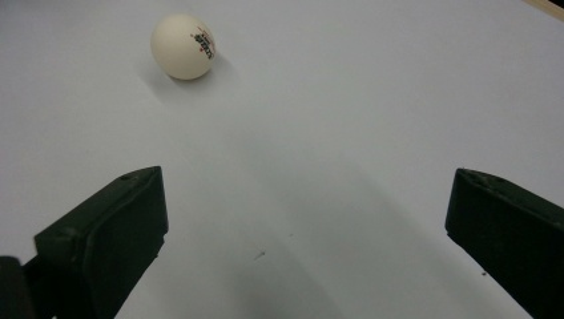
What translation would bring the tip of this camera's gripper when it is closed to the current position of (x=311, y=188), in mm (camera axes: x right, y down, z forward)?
(9, 10, 56)

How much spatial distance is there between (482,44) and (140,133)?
0.967 feet

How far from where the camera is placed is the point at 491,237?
0.07m

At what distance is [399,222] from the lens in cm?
16.4

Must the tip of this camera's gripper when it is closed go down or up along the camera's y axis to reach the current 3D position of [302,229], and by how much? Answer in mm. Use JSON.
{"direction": "down", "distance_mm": 31}

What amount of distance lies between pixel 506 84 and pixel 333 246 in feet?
0.69

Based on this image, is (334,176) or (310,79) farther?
(310,79)

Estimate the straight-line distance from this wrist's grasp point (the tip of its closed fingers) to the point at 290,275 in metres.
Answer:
0.06

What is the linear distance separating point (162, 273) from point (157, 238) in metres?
0.07

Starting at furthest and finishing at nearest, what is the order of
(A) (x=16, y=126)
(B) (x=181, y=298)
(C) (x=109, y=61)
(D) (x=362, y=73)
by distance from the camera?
(D) (x=362, y=73) > (C) (x=109, y=61) > (A) (x=16, y=126) > (B) (x=181, y=298)

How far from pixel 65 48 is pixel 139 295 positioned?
0.577ft

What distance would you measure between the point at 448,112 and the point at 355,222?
4.71 inches

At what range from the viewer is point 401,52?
24.0 centimetres

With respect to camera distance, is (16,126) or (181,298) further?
(16,126)

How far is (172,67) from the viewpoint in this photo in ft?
0.57

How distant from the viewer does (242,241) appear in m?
0.15

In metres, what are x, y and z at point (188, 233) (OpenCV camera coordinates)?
(-0.047, 0.038, 0.147)

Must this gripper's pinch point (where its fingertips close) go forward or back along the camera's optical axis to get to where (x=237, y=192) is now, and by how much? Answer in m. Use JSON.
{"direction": "forward", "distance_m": 0.049}

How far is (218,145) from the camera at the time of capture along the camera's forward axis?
0.572 ft

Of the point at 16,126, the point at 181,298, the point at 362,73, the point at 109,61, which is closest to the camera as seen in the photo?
the point at 181,298

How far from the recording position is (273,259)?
14.6 cm

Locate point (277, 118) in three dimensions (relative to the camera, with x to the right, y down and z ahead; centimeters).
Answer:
(-0.3, -2.6, 18.9)

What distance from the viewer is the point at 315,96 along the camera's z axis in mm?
204

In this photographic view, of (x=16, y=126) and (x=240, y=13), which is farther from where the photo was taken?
(x=240, y=13)

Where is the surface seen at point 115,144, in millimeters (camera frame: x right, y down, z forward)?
(-96, -9, 166)

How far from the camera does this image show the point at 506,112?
0.22 meters

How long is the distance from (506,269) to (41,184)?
0.20 meters
